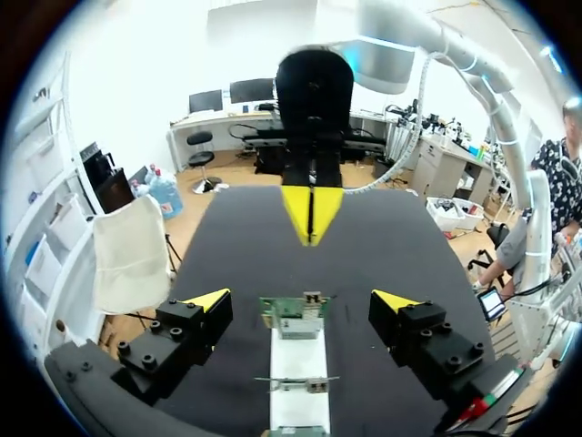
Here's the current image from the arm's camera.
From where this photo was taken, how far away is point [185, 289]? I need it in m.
About 0.315 m.
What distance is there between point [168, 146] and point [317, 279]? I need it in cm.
roughly 276.3 cm
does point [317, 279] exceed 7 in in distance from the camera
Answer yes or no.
yes
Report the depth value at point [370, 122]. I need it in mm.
It's 2333 mm away.
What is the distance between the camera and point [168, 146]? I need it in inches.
Approximately 80.3 in.
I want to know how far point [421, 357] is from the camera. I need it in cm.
Approximately 4.9 cm.
